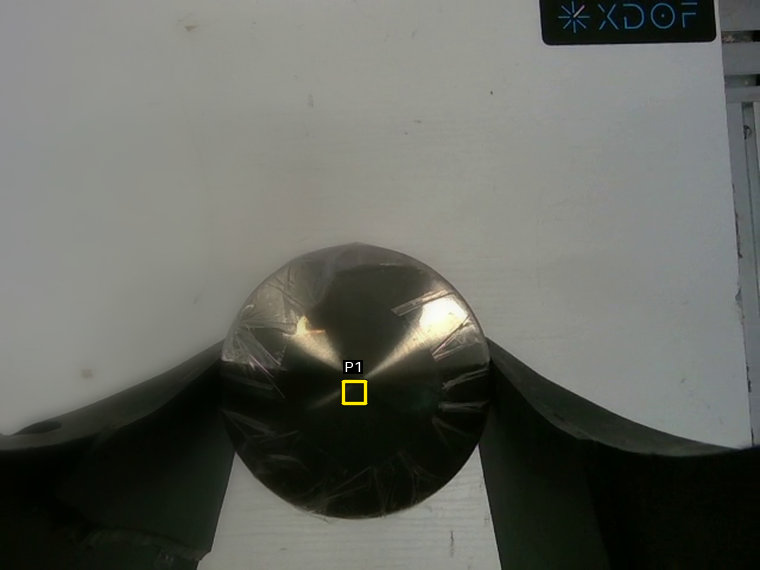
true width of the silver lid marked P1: 65mm
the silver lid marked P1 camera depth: 110mm
